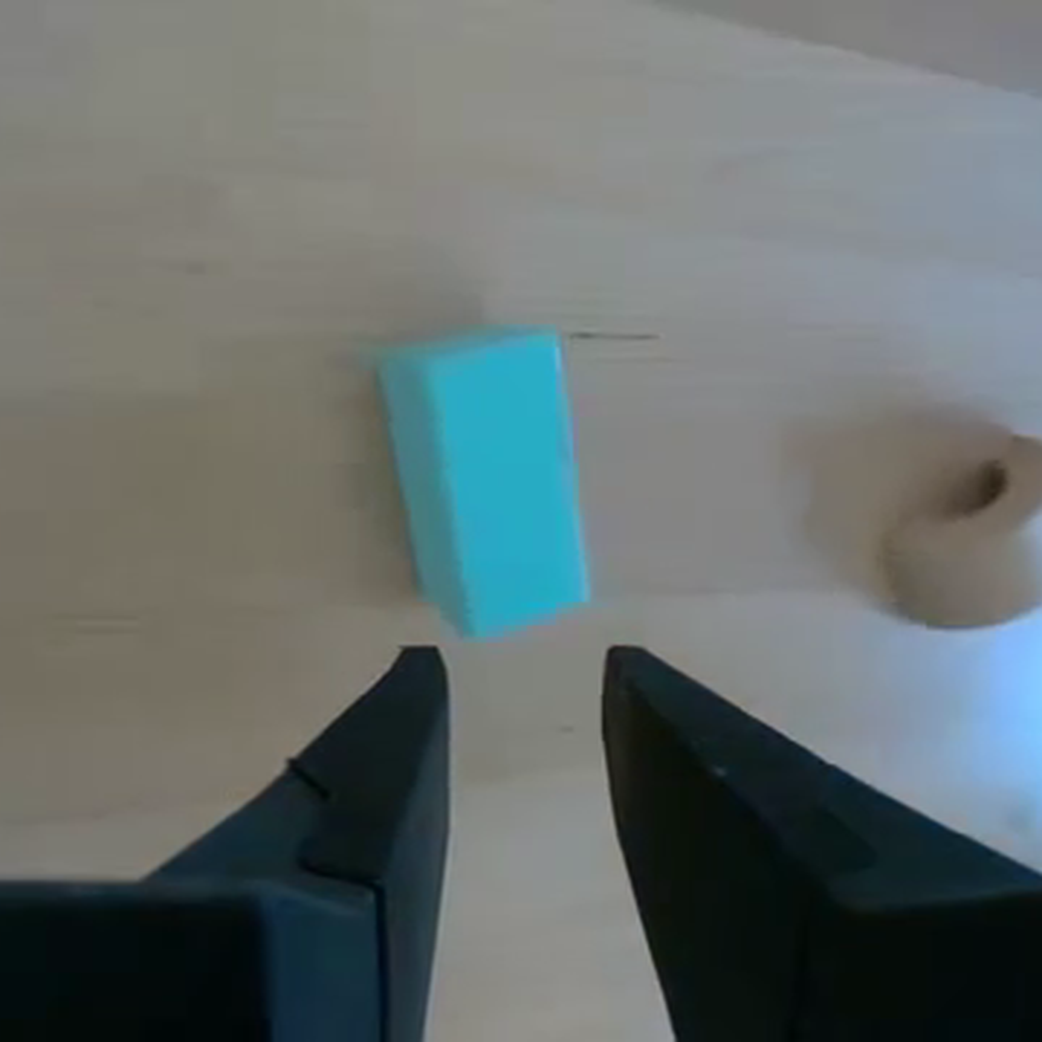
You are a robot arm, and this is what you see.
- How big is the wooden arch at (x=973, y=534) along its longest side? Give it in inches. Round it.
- 2in
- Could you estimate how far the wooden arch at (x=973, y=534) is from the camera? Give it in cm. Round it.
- 27cm
